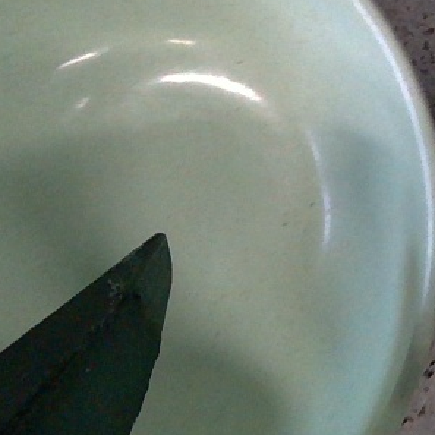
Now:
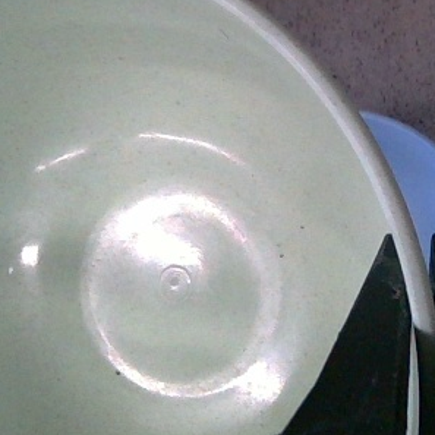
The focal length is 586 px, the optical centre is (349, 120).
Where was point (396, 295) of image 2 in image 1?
on the gripper
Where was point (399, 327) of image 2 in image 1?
on the gripper
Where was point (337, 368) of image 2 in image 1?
on the gripper
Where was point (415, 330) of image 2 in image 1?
on the gripper
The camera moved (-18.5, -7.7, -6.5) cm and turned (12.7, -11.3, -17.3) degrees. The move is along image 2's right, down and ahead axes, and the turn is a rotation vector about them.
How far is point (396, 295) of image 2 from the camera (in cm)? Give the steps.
Match in image 1: it moves with the camera, so can't triangulate
Depth ≈ 8.2 cm
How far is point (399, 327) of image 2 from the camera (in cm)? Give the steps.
Match in image 1: it moves with the camera, so can't triangulate
Depth ≈ 7.6 cm
